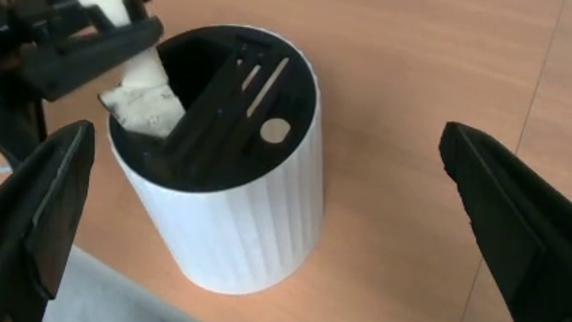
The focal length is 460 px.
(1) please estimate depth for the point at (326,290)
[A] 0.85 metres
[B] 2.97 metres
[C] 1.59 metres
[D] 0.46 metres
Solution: [D]
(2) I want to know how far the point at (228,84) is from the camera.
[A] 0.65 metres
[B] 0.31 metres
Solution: [B]
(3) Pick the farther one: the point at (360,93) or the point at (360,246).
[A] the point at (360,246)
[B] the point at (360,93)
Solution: [B]
